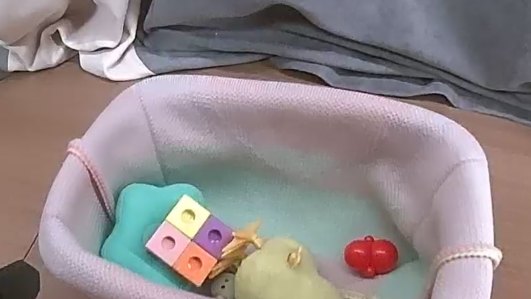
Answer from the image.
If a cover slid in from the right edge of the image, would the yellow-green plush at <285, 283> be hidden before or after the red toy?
after
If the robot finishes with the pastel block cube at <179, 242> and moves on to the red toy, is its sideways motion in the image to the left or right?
right
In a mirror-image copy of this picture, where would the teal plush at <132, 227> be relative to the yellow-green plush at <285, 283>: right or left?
right
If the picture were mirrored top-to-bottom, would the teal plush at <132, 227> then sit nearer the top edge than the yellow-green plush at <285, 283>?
no
